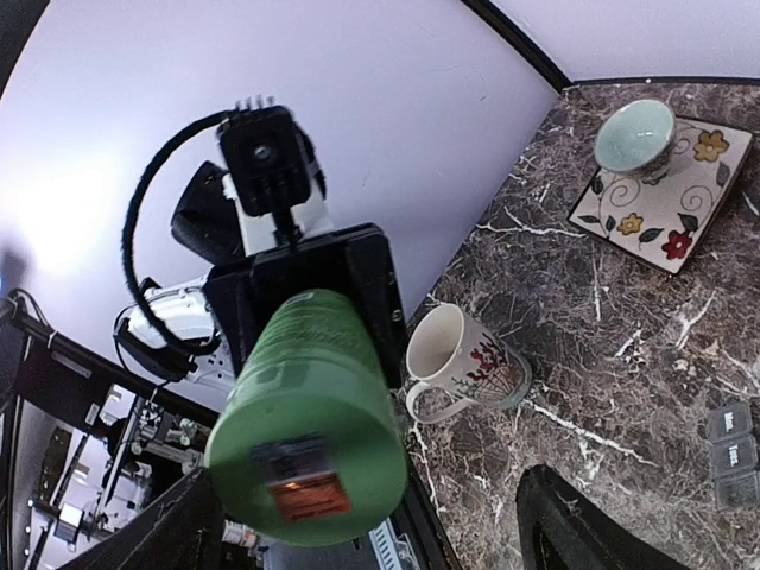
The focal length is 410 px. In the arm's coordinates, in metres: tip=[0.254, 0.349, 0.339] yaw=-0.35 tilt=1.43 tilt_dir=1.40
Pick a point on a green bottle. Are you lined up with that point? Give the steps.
Green bottle: pixel (306, 457)
Spot straight below the gripper: (370, 492)
Error right in the picture ≈ 0.002 m
Error up in the picture ≈ 0.002 m
Picture right, in the arm's axes = (cos(yaw), sin(yaw)) = (cos(-0.35), sin(-0.35)) = (0.939, -0.343)
Picture up, in the arm's axes = (-sin(yaw), cos(yaw)) = (0.343, 0.939)
Move = error right * picture right + error up * picture up = 0.002 * (0.939, -0.343) + 0.002 * (0.343, 0.939) = (0.003, 0.001) m
New position = tip + move = (0.254, 0.349) + (0.003, 0.001) = (0.257, 0.350) m
Distance to move = sqrt(0.003^2 + 0.001^2) = 0.003 m
Lined up (within 0.02 m)? 0.003 < 0.02, so yes
